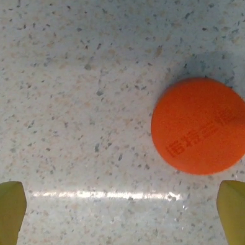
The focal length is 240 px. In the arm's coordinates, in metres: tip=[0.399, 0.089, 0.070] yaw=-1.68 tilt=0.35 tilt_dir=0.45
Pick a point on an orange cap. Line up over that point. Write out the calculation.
Orange cap: at (201, 126)
Going straight down, the gripper lands at: (138, 143)
Offset right in the image ≈ 0.035 m
Offset up in the image ≈ 0.017 m
Image right, in the arm's axes = (cos(yaw), sin(yaw)) = (cos(-1.68), sin(-1.68)) = (-0.109, -0.994)
Image up, in the arm's axes = (-sin(yaw), cos(yaw)) = (0.994, -0.109)
Move = offset right · image right + offset up · image up = 0.035 · (-0.109, -0.994) + 0.017 · (0.994, -0.109) = (0.013, -0.037) m
Goal = tip + move = (0.399, 0.089) + (0.013, -0.037) = (0.412, 0.052) m
Length of the move = √(0.013² + (-0.037)²) = 0.039 m
Lined up before moving (within 0.02 m)? 0.039 ≥ 0.02, so no
